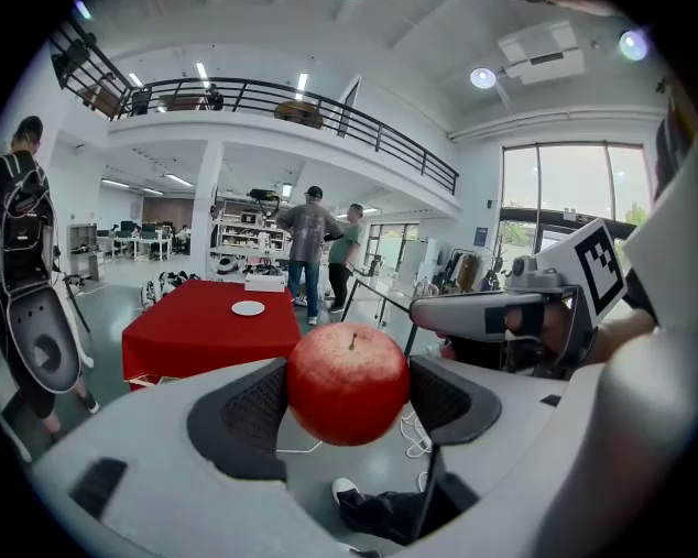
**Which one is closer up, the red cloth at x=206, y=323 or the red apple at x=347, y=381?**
red apple

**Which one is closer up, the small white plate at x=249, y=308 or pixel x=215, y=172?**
small white plate at x=249, y=308

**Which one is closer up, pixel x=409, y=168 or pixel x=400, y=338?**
pixel x=400, y=338

